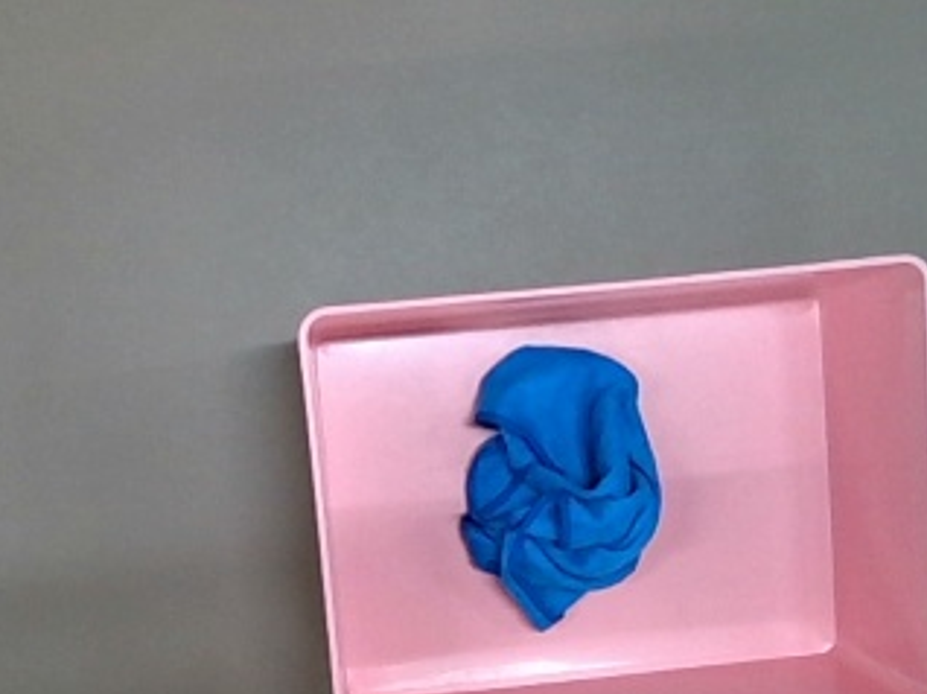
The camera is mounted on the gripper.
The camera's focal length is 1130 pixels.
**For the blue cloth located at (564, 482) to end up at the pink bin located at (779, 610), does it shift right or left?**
Right

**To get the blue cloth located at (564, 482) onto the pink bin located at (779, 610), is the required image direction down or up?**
Down

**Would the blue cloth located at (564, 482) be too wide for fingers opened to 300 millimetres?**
No

